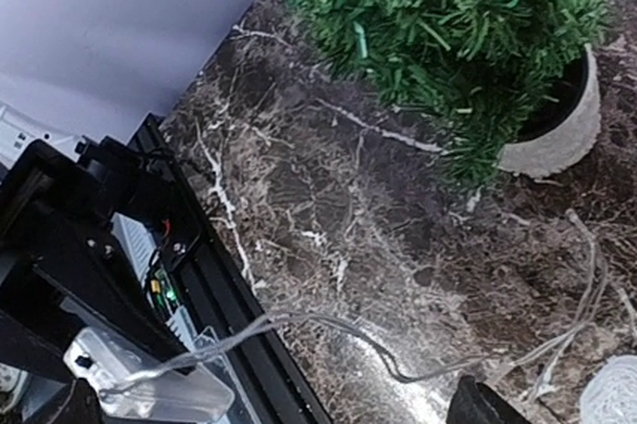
Input: Seen from the wrist camera, if a straight sideways move brings the gripper against the white yarn ball light, which side of the white yarn ball light, right or left, gets touched?
1. right
2. left
Output: 2.
Input: Tapping the round white pot at (543,156) on its right edge sends it which way, toward the centre or away from the centre of the image?
1. toward the centre
2. away from the centre
Output: 1.
Input: If someone wants to set a spoon beside the white yarn ball light on the same side as the gripper, which side, right or left, in the camera's view should they use?
1. right
2. left
Output: 2.
